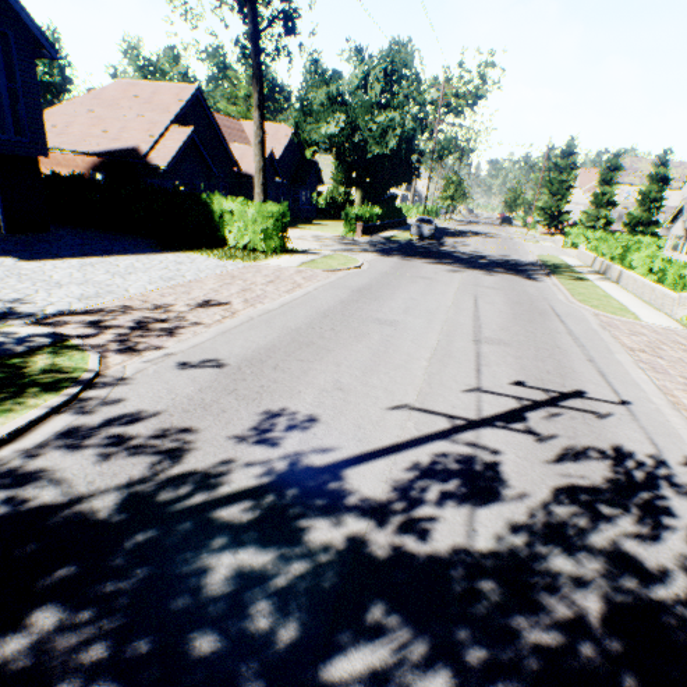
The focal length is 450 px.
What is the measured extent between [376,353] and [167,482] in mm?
5473

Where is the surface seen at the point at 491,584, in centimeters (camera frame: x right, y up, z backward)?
(135, -221, -388)

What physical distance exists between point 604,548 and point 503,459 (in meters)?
1.68

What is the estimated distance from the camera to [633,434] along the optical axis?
22.8ft

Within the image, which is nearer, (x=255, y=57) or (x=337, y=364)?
(x=337, y=364)

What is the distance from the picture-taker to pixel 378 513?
184 inches

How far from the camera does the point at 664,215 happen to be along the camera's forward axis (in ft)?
232

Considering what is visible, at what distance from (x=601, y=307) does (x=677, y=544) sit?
13.8 meters

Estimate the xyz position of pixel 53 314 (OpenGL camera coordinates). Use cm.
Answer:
(-626, 60, -1002)

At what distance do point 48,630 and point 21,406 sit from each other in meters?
3.70

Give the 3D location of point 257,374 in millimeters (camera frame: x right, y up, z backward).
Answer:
(-1505, -560, -7889)

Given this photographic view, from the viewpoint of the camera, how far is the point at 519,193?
2933 inches

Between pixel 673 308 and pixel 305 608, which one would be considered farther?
pixel 673 308

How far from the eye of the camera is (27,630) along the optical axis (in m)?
3.20

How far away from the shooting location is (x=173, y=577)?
372 centimetres

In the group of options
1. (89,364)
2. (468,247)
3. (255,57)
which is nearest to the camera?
(89,364)

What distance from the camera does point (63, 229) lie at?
21869mm

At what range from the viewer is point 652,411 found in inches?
308

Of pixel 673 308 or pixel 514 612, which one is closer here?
pixel 514 612

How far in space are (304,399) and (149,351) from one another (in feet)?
10.8

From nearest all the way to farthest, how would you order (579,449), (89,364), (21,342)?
(579,449) → (89,364) → (21,342)

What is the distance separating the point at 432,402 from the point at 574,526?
3110 mm

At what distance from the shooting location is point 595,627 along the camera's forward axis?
11.6ft
